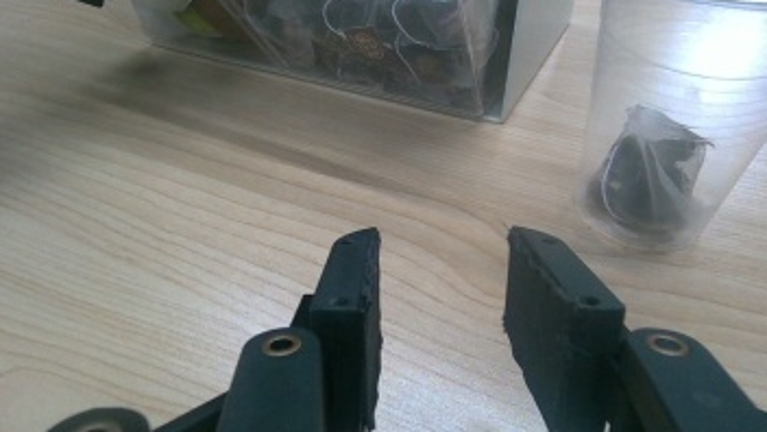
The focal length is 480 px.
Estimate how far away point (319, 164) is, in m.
0.225
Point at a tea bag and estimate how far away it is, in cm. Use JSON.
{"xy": [652, 169], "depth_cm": 15.3}
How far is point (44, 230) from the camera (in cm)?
20.9
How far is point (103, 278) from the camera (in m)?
0.187
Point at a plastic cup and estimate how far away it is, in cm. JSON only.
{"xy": [704, 99], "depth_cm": 12.8}
